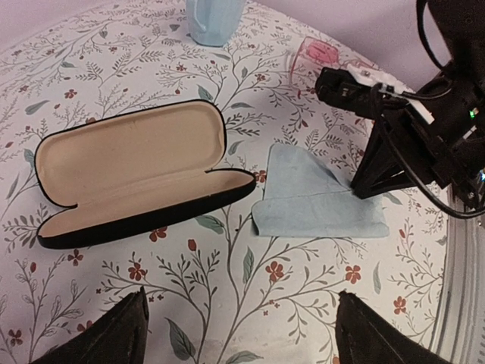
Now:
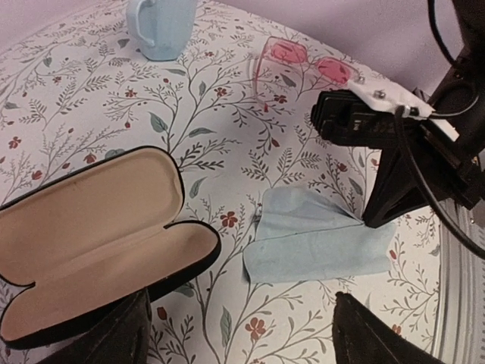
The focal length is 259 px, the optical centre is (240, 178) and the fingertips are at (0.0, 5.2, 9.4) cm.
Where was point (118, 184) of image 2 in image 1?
[171, 128]
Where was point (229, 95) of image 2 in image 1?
[268, 81]
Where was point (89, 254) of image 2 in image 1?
[134, 185]
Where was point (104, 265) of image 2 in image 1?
[146, 193]
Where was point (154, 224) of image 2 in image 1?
[196, 167]
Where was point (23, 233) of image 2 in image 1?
[78, 158]
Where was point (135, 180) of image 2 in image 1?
[185, 128]
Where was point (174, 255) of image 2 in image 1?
[213, 187]
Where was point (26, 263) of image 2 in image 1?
[72, 186]
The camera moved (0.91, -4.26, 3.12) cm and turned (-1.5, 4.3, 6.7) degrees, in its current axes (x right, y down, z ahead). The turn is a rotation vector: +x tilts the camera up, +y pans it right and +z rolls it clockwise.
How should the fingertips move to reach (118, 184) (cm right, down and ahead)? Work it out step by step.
Same point in image 1: (171, 128)
Lens distortion: significant, but it mostly cancels in the depth
With the camera's turn undone = (171, 128) rotated by (1.5, -4.3, -6.7) degrees = (143, 129)
Shift in y = 129 - 184 = -55 px
Pixels from centre = 129 - 178 = -49 px
Depth = (focal length · move down - pixels from centre · move ahead) / shift = (259 · (-4.26) - (-49) · 3.12) / (-55) = (-1103.34 - (-152.88)) / (-55) = -950.46 / (-55) = 17.3 cm
Right of the camera ≈ -8.9 cm
Down from the camera ≈ 0.4 cm
From the fingertips = (right, down, depth) - fingertips = (-8.9, 0.4, 17.3) - (0.0, 5.2, 9.4) = (-8.9, -4.8, 7.9) cm
Would closing now pinch that exact spot? no
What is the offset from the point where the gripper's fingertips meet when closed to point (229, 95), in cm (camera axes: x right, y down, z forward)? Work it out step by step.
Same point in image 1: (268, 81)
Lens distortion: too large to triangulate
Depth ≈ 29.6 cm
Right of the camera ≈ -1.2 cm
Down from the camera ≈ -9.9 cm
From the fingertips = (right, down, depth) - fingertips = (-1.2, -9.9, 29.6) - (0.0, 5.2, 9.4) = (-1.2, -15.1, 20.2) cm
Would closing now pinch that exact spot? no
